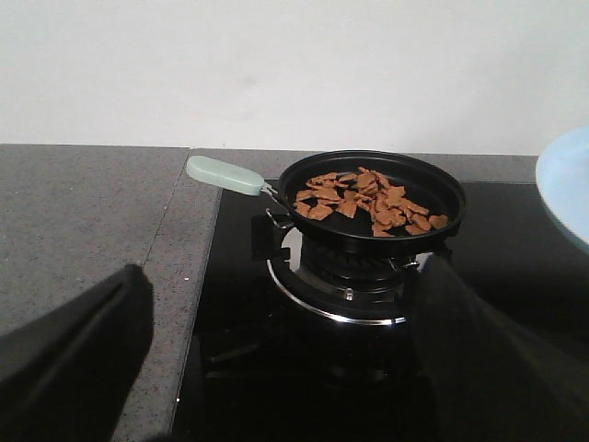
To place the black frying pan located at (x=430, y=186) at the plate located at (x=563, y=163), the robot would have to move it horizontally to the right in the image.
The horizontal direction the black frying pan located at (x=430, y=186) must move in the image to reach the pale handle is left.
